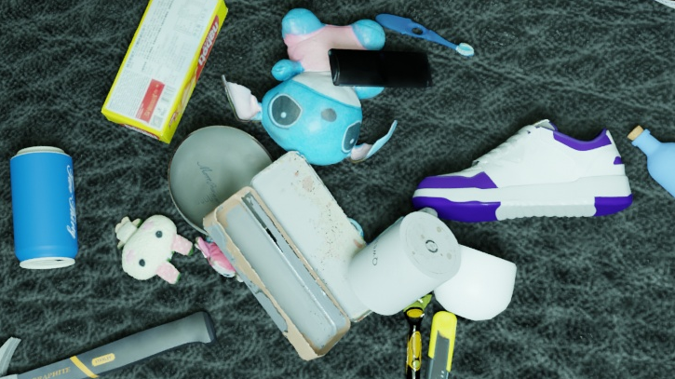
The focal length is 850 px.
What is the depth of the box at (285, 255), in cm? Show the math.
Edges: (251, 179), (362, 319)
Real size across the view ≈ 21.2 cm
Size in pixels = √((362 - 251)² + (319 - 179)²) = 179 px
Distance = focal length × real size / size in pixels = 850 × 21.2 / 179 = 100.7 cm
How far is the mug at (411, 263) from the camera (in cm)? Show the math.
Edges: (355, 295), (452, 232)
Real size across the view ≈ 13.1 cm
Size in pixels = √((452 - 355)² + (295 - 232)²) = 116 px
Distance = focal length × real size / size in pixels = 850 × 13.1 / 116 = 96.0 cm
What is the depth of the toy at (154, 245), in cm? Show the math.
Edges: (117, 247), (193, 247)
Real size across the view ≈ 9.6 cm
Size in pixels = 193 - 117 = 76 px
Distance = focal length × real size / size in pixels = 850 × 9.6 / 76 = 107.4 cm
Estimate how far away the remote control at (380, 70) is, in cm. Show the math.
Edges: (330, 68), (431, 70)
Real size across the view ≈ 12.0 cm
Size in pixels = √((431 - 330)² + (70 - 68)²) = 101 px
Distance = focal length × real size / size in pixels = 850 × 12.0 / 101 = 101.0 cm
